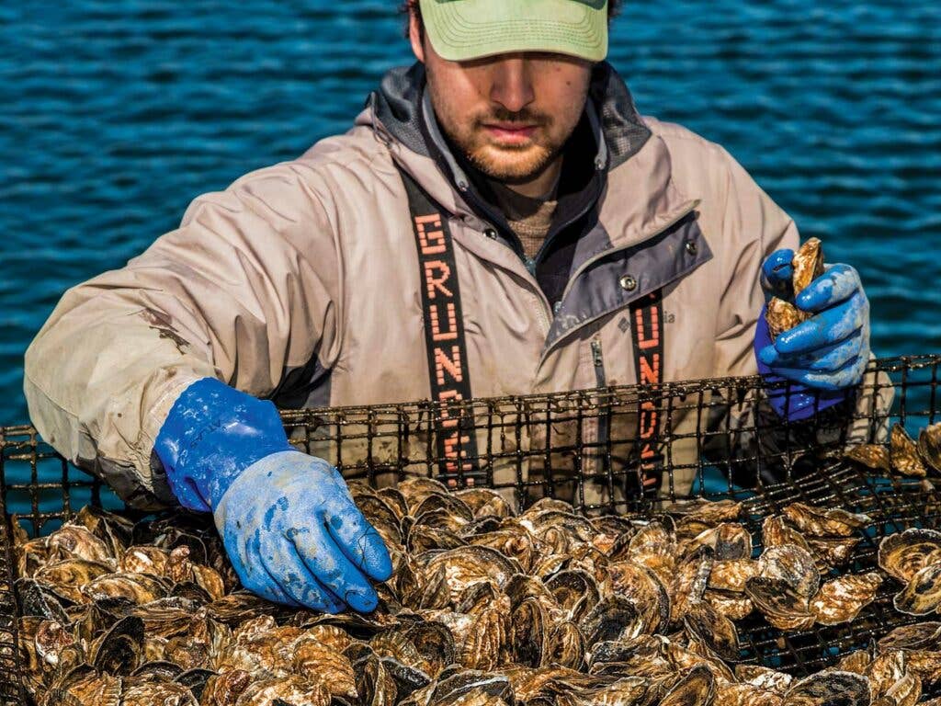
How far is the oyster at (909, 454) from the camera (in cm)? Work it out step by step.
Opposite edges: (895, 424), (915, 476)
Physical span: about 16.8 cm
Span in the image = sqrt((915 - 895)^2 + (476 - 424)^2) = 56 px
Focal length: about 1390 px
Depth = focal length * physical span / span in the image = 1390 * 16.8 / 56 = 417.0 cm
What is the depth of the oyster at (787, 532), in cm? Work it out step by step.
Opposite edges: (762, 542), (807, 542)
Physical span: about 12.3 cm
Span in the image = 807 - 762 = 45 px
Depth = focal length * physical span / span in the image = 1390 * 12.3 / 45 = 379.9 cm
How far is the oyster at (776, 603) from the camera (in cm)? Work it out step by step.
Opposite edges: (748, 579), (810, 627)
Physical span: about 19.7 cm
Span in the image = sqrt((810 - 748)^2 + (627 - 579)^2) = 78 px
Depth = focal length * physical span / span in the image = 1390 * 19.7 / 78 = 351.1 cm
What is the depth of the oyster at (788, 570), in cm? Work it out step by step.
Opposite edges: (757, 560), (818, 587)
Physical span: about 17.2 cm
Span in the image = sqrt((818 - 757)^2 + (587 - 560)^2) = 67 px
Depth = focal length * physical span / span in the image = 1390 * 17.2 / 67 = 356.8 cm
